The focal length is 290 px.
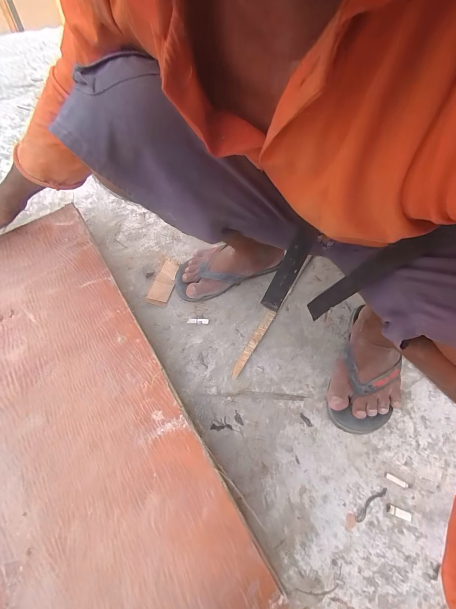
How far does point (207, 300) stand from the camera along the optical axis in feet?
1.915

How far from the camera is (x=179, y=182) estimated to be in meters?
0.274

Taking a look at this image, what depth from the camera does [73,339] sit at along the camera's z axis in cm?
45.2

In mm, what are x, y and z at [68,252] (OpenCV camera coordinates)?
(-290, -94, 534)

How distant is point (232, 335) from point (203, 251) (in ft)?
0.622

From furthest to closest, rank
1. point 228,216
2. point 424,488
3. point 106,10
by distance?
point 424,488 → point 228,216 → point 106,10

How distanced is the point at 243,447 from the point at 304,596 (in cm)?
18.0

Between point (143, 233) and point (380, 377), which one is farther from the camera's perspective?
point (143, 233)

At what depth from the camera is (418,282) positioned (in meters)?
0.252

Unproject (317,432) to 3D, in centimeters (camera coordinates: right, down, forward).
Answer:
(14.0, 20.1, 46.1)

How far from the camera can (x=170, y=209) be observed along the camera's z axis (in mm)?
303

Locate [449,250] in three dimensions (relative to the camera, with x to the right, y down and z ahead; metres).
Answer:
(0.180, -0.044, 0.240)

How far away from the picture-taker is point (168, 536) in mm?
331

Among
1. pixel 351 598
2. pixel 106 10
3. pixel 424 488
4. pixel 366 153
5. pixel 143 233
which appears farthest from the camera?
pixel 143 233

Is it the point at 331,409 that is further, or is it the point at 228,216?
the point at 331,409

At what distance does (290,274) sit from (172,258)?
0.356 meters

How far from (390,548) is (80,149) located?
1.890ft

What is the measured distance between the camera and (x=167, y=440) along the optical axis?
14.92 inches

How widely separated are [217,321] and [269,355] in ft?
0.386

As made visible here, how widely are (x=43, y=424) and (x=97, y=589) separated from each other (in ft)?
0.643

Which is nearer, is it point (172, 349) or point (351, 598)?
point (351, 598)

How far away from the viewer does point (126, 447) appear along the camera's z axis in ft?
1.241

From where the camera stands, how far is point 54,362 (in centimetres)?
43.7
